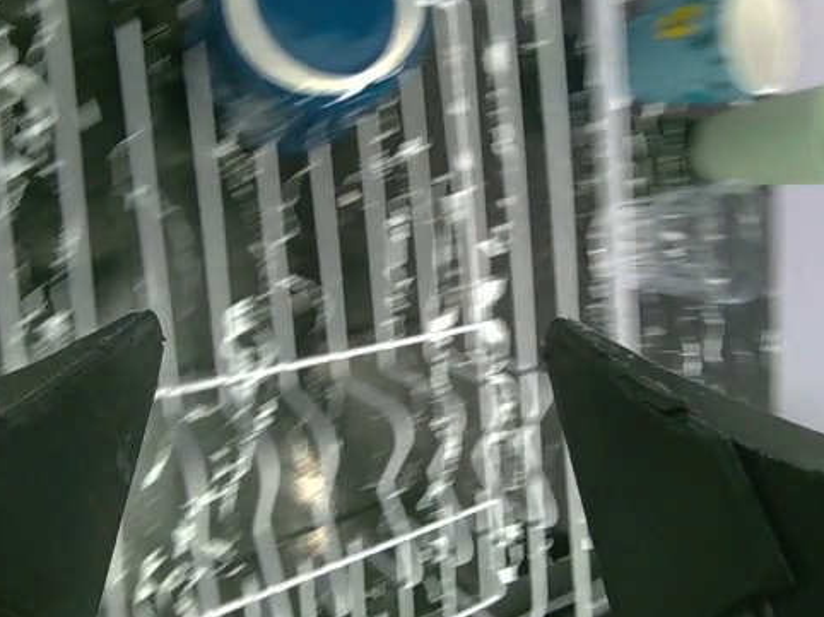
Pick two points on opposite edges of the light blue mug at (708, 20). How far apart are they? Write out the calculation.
Actual size ≈ 10.7 cm
Endpoints: (631, 20), (794, 20)
Size in the image = 794 − 631 = 163 px
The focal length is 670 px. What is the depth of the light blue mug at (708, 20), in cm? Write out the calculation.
Distance = focal length × actual size / size in the image = 670 × 10.7 / 163 = 44.0 cm
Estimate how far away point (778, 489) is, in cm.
6.9
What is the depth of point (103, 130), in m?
0.304
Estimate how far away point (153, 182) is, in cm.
31.6
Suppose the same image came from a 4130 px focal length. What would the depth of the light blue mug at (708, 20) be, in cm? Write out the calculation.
Distance = focal length × actual size / size in the image = 4130 × 10.7 / 163 = 271.1 cm
